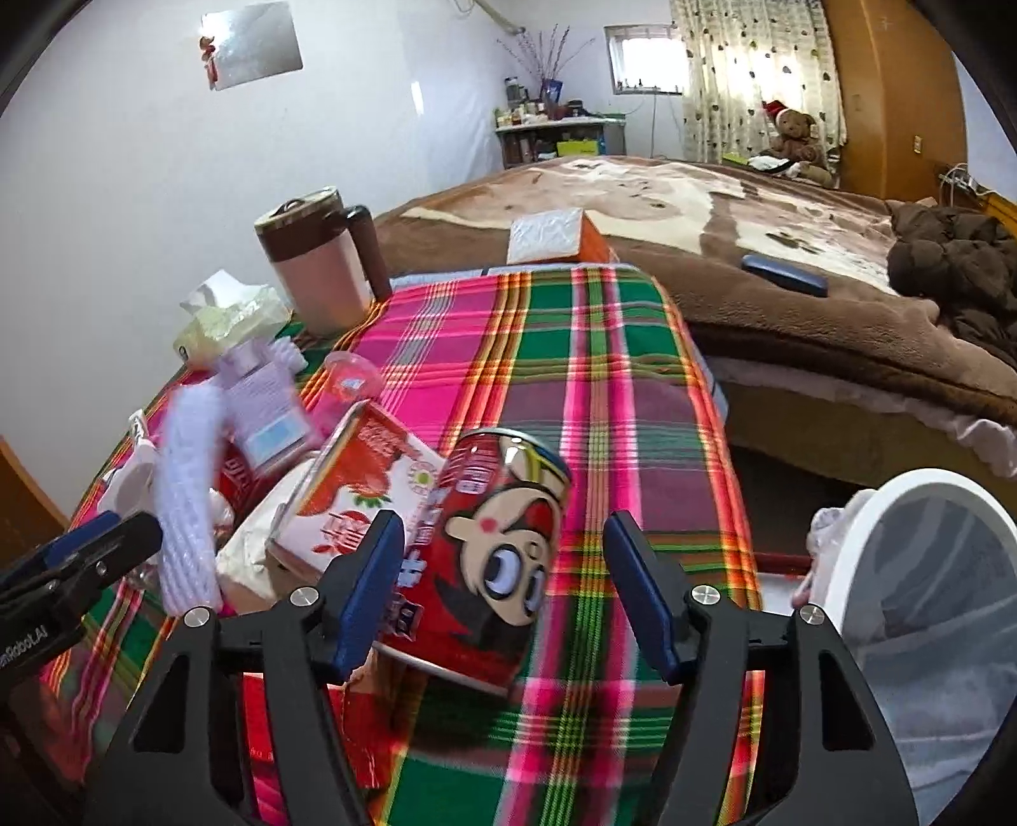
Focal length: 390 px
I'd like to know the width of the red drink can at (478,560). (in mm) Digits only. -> 44
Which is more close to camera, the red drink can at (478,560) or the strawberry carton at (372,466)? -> red drink can
